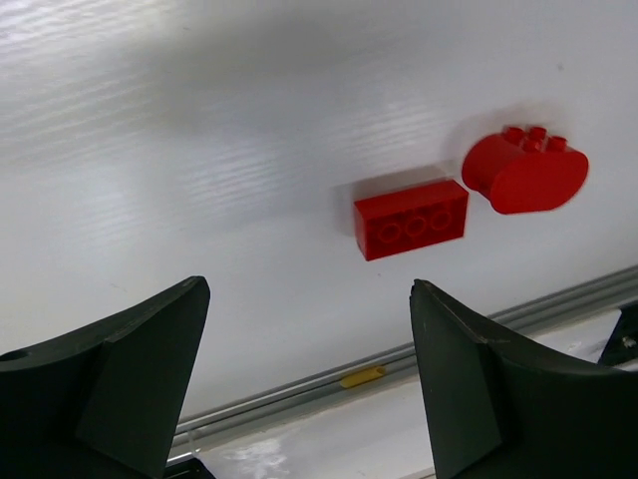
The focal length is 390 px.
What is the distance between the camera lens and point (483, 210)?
0.261m

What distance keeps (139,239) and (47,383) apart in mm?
157

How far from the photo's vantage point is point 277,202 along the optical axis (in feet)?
0.723

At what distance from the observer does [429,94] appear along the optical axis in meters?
0.205

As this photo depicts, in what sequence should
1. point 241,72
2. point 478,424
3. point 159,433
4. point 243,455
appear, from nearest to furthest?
point 478,424, point 159,433, point 241,72, point 243,455

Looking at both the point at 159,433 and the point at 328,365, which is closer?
the point at 159,433

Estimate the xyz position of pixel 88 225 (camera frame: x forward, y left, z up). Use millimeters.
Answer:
(201, 119, 9)

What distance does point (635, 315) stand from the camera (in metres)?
0.371

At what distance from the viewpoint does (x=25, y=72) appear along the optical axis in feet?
0.519

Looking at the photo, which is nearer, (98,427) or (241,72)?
(98,427)

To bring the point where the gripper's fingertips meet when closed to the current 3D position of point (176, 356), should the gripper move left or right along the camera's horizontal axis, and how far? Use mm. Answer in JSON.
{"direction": "left", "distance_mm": 38}

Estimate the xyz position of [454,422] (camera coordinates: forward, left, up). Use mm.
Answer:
(94, -33, -43)

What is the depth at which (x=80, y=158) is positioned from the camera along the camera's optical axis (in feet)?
0.596

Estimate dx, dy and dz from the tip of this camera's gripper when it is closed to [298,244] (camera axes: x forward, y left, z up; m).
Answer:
(0.091, 0.006, 0.016)

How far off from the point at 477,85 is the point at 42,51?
0.203 meters

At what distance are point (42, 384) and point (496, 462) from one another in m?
0.083

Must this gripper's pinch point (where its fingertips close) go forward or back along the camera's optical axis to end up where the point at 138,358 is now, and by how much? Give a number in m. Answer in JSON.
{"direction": "back", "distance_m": 0.052}

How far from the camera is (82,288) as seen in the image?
222mm

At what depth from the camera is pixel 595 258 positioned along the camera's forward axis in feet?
1.056

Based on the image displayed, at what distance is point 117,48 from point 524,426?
0.188m

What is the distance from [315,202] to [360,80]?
0.228 feet

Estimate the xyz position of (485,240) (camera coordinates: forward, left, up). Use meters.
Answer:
(0.278, -0.119, 0.002)

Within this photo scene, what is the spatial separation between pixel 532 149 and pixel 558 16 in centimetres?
6.6

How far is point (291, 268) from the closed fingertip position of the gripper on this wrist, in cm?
10.2

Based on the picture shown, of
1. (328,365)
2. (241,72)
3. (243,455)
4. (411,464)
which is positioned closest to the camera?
(241,72)

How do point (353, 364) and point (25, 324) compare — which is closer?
point (25, 324)

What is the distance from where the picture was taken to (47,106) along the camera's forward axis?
0.546 ft
